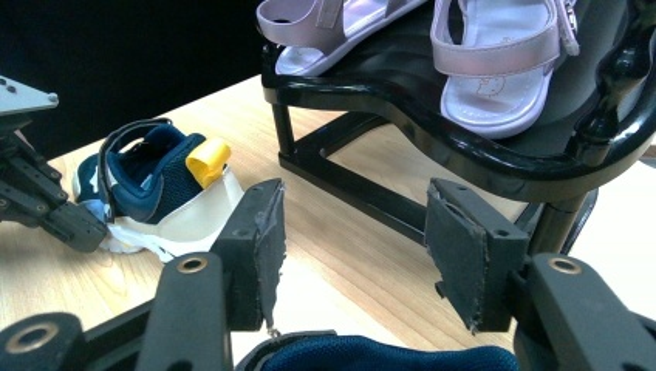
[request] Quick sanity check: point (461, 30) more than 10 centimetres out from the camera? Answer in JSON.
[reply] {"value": true}
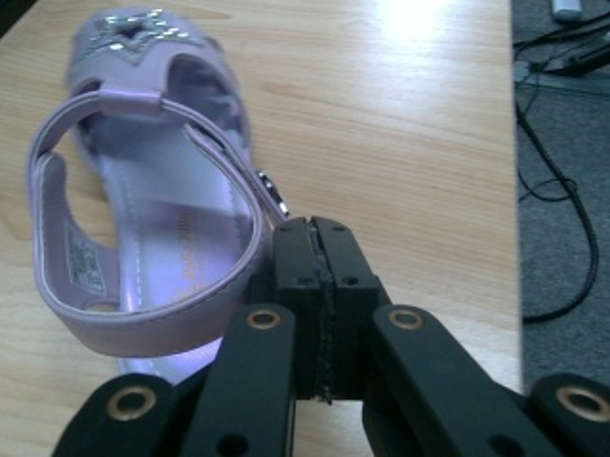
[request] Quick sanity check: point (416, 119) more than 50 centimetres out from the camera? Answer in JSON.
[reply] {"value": false}
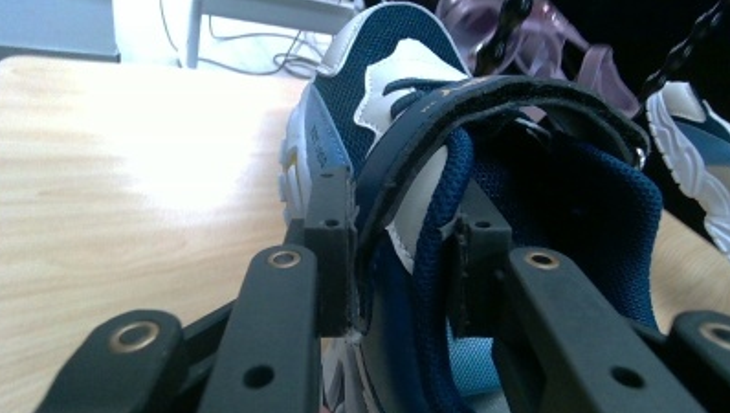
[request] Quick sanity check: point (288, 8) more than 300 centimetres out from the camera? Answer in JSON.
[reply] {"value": false}
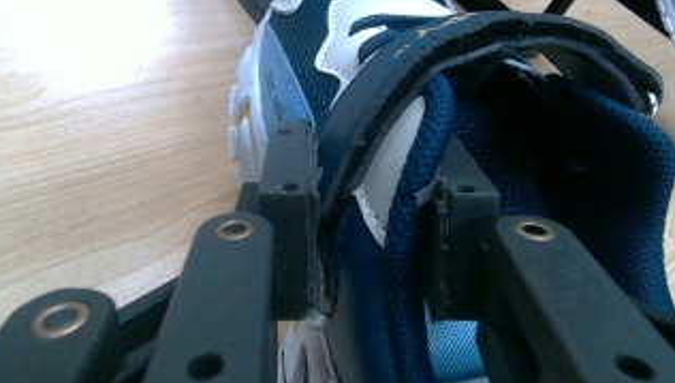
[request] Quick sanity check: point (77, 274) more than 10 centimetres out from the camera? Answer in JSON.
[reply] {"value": true}
